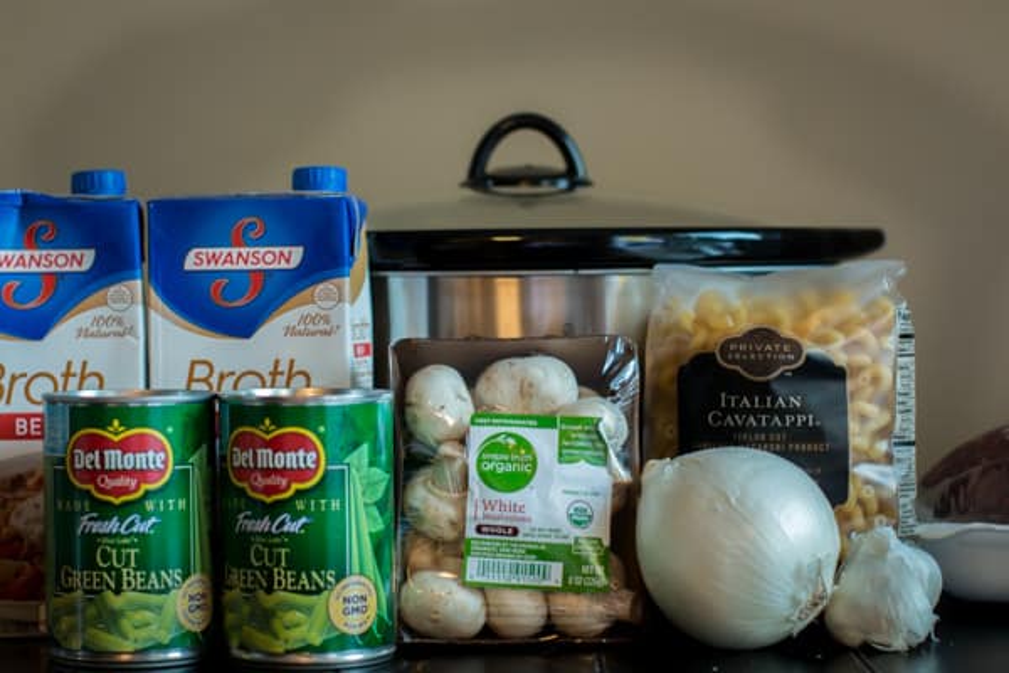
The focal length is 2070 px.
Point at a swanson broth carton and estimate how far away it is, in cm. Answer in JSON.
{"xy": [261, 288], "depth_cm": 95.9}
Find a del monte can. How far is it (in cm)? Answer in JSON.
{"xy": [308, 524], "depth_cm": 88.1}
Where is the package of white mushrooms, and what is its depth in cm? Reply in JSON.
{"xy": [518, 488], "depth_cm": 93.5}
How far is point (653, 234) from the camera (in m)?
1.011
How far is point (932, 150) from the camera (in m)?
1.215
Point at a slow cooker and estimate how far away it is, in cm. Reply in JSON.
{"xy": [555, 254], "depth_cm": 100.2}
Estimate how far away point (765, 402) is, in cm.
98.8
